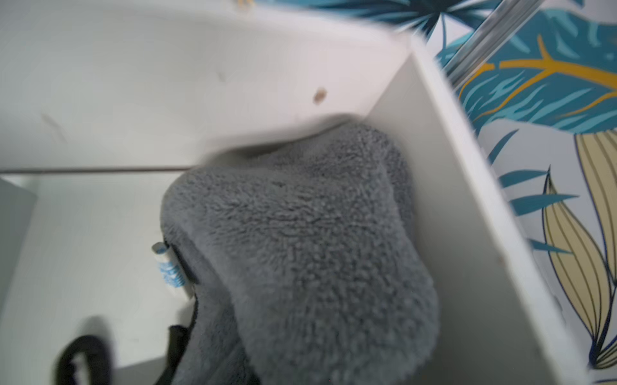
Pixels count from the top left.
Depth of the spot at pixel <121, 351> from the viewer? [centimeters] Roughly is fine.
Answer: Approximately 11 centimeters
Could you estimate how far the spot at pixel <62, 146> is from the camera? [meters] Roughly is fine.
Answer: Approximately 0.10 meters
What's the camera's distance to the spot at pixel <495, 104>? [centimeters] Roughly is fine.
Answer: Approximately 38 centimeters
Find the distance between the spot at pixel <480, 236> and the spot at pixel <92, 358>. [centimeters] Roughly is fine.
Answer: Approximately 17 centimeters
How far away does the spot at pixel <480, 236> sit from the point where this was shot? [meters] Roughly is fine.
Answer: Approximately 0.06 meters
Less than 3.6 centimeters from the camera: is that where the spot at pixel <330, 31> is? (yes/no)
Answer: No
